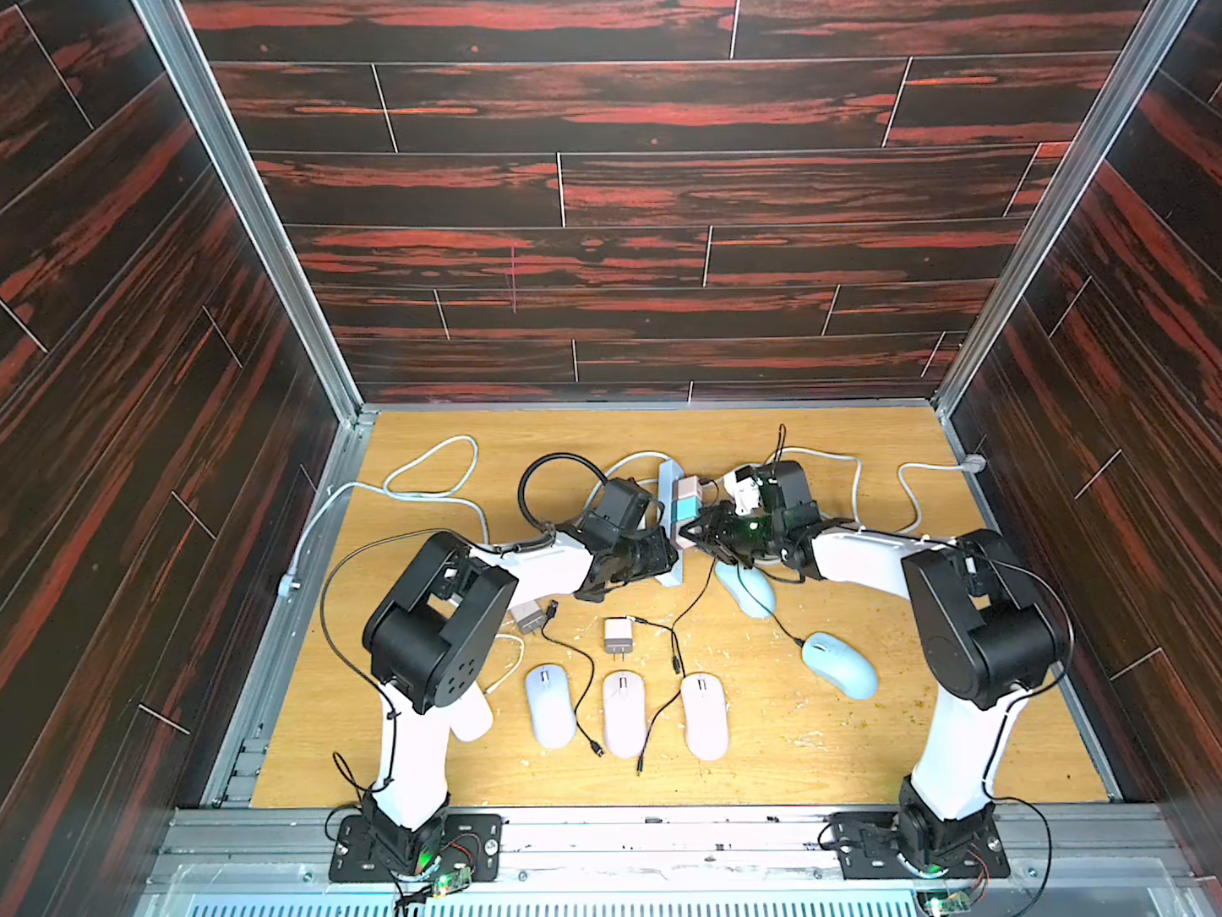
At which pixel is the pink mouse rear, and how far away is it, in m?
(706, 717), 0.836 m
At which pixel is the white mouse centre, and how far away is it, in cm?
(549, 686), 84.9 cm
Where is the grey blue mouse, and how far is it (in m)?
(831, 659), 0.886 m
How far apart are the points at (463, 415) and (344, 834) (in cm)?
73.2
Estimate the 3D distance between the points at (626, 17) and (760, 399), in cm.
69.1
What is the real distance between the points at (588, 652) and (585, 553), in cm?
27.0
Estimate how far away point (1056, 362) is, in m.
0.94
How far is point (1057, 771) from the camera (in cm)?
81.2
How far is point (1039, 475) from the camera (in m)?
0.98
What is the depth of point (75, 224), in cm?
64.0
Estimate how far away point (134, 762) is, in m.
0.71
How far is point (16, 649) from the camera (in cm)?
57.2
